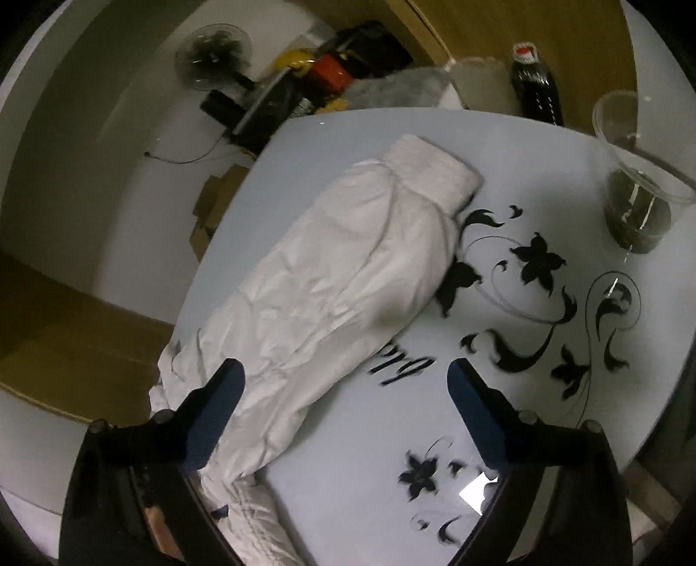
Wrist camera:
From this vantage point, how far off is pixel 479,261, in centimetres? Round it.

14

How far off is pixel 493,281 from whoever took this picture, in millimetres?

135

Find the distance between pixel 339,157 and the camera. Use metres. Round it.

0.28

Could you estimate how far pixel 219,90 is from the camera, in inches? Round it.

40

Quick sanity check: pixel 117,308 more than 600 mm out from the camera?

yes

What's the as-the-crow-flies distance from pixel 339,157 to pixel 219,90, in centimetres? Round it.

132

